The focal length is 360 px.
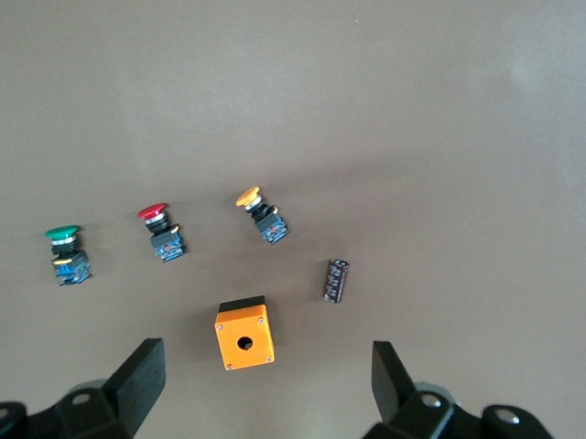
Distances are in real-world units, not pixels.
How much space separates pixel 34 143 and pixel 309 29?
39.8 centimetres

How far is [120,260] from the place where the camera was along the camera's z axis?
0.52 meters

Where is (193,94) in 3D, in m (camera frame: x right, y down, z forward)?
(-0.136, -0.170, 0.474)

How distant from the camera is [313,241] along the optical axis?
21.31 inches

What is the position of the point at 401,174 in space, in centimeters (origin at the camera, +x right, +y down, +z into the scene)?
(15.8, -7.0, 52.8)

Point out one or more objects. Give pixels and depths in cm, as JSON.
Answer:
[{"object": "orange box", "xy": [244, 331], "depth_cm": 49.8}]

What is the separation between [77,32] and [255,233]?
1.139 feet

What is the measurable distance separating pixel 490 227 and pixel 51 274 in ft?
2.22

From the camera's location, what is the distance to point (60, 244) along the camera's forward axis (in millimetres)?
481

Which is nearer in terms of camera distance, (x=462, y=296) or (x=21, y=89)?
(x=21, y=89)

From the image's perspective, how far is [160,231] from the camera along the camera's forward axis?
1.624 feet

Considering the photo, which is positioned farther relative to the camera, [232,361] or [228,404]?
[228,404]

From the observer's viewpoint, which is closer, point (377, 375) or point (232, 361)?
point (377, 375)

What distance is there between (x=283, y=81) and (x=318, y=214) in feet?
0.63

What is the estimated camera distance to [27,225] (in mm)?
496

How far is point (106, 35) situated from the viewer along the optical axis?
447mm

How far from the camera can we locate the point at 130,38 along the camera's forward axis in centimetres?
45.0

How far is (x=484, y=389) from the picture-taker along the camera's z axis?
643mm
